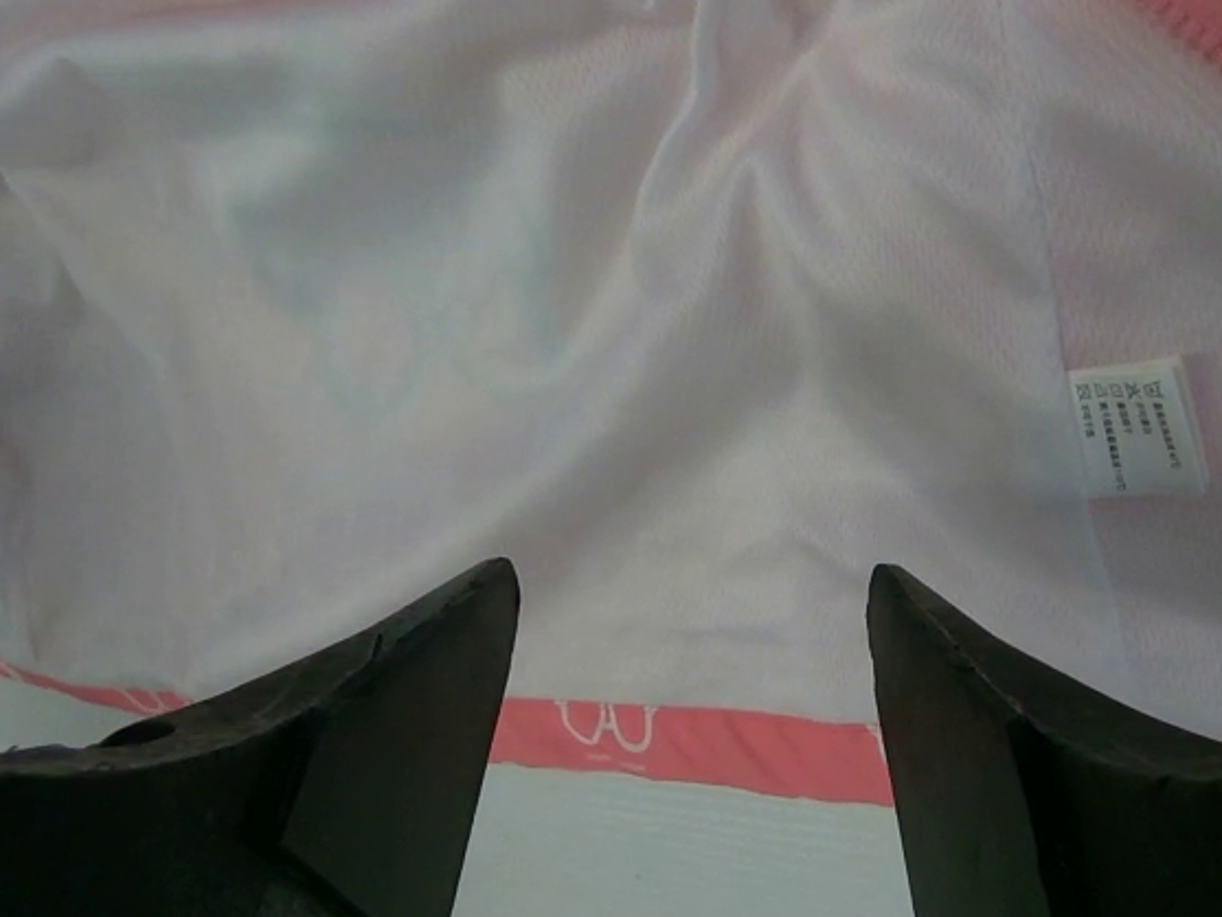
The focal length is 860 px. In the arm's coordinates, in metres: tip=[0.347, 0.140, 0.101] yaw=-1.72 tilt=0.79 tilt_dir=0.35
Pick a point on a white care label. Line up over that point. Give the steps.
White care label: at (1137, 431)
Where the gripper would land: (831, 496)
Offset right in the picture ~ 0.067 m
Offset up in the picture ~ 0.022 m
Picture right, in the arm's axes = (cos(yaw), sin(yaw)) = (cos(-1.72), sin(-1.72)) = (-0.149, -0.989)
Picture up, in the arm's axes = (-sin(yaw), cos(yaw)) = (0.989, -0.149)
Move = offset right * picture right + offset up * picture up = 0.067 * (-0.149, -0.989) + 0.022 * (0.989, -0.149) = (0.012, -0.070) m
Goal = tip + move = (0.347, 0.140) + (0.012, -0.070) = (0.359, 0.070) m
Distance to move = sqrt(0.012**2 + (-0.070)**2) = 0.071 m
Lined up before the move (within 0.02 m)? 0.071 >= 0.02, so no
